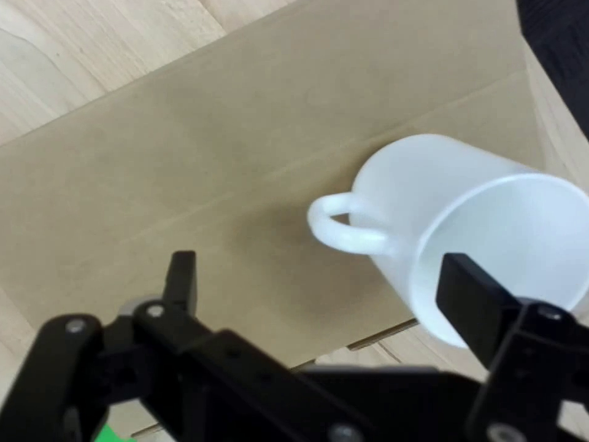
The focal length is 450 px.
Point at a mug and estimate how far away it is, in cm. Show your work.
Position in the image: (443, 198)
Opposite edges: (404, 302), (519, 163)
Span in pixels = √((519 - 404)² + (302 - 163)²) = 180 px
Physical span ≈ 6.9 cm
Depth = focal length · physical span / span in pixels = 450 · 6.9 / 180 = 17.2 cm
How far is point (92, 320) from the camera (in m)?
0.110
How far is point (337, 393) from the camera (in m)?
0.089
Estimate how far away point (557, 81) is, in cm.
122.0
